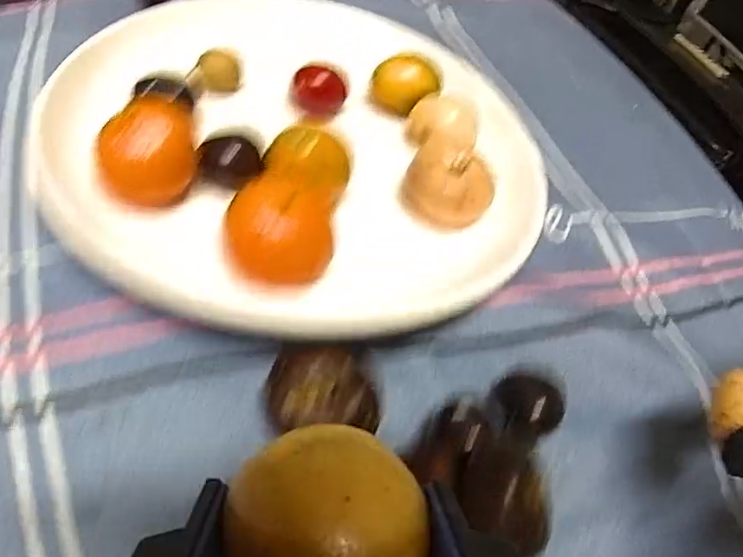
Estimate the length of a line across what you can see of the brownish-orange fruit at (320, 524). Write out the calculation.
Physical size ≈ 4.3 cm
Opposite edges: (223, 528), (428, 520)
Size in the image = √((428 - 223)² + (528 - 520)²) = 205 px
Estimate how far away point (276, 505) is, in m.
0.10
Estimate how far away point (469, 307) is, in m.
0.23
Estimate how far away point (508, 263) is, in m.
0.21
